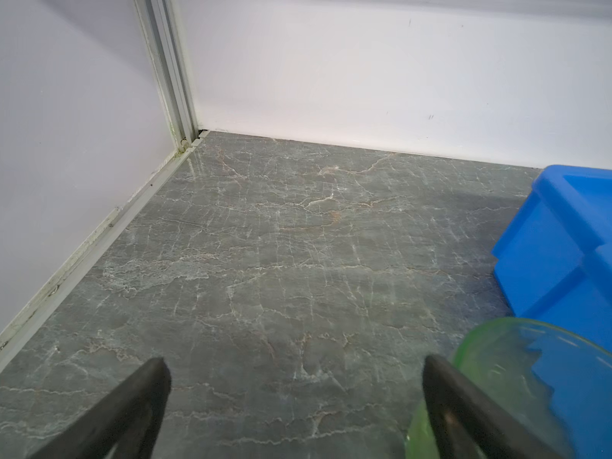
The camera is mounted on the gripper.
Q: If I'm looking through this camera, how far away is pixel (520, 82)? Tell me briefly.
A: Roughly 36.1 cm from the viewpoint.
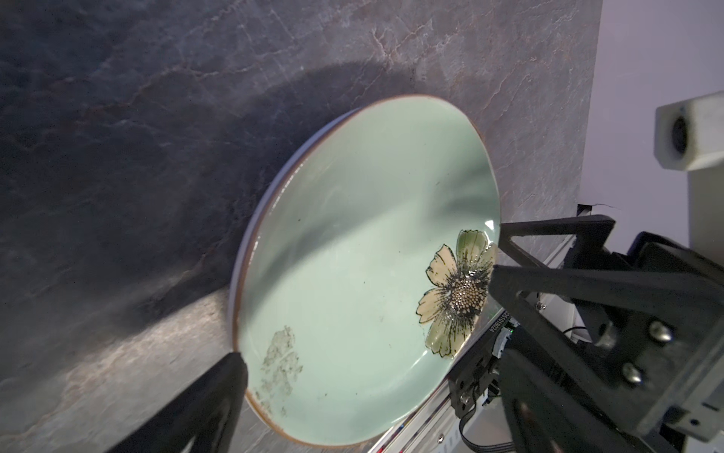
Q: If I'm looking through this camera, how far away is pixel (259, 294)? Tell me briefly.
A: Roughly 10.3 cm from the viewpoint.
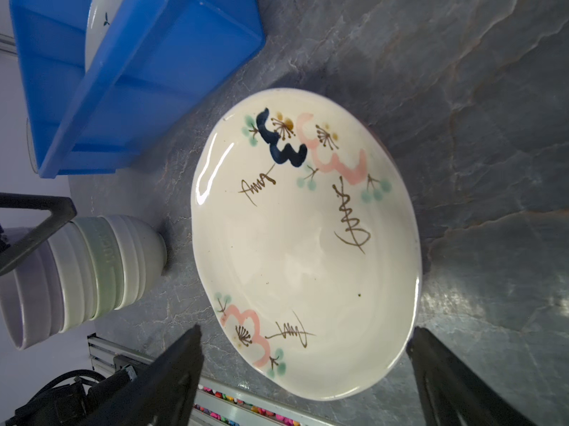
Q: If I'm looking through this camera, how far away is pixel (321, 281)? Tell me briefly.
A: Roughly 16.5 cm from the viewpoint.
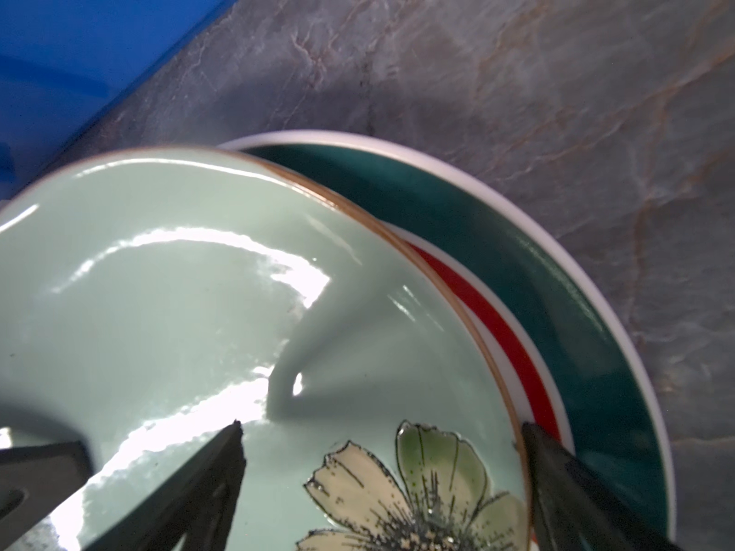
Q: If I'm looking through this camera, how far away is pixel (598, 259)? Tell me briefly.
A: Roughly 8.3 cm from the viewpoint.
